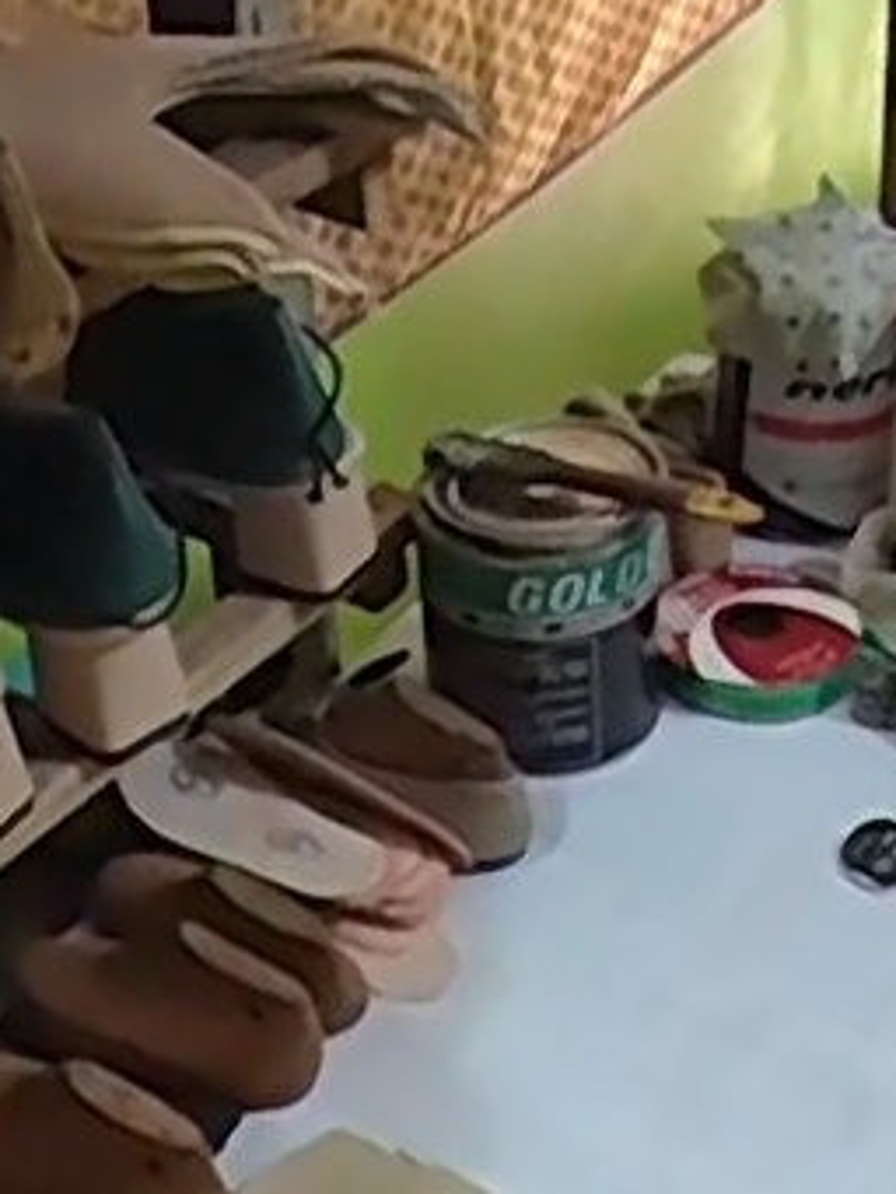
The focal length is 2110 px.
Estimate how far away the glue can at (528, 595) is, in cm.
96.2
